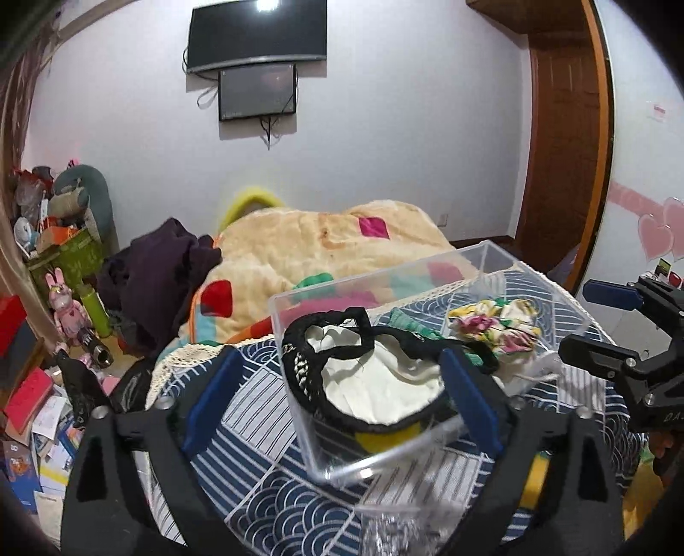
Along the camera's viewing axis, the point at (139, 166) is one hundred five centimetres out.
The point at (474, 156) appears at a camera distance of one hundred sixty-five centimetres.
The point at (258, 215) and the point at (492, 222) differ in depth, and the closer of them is the point at (258, 215).
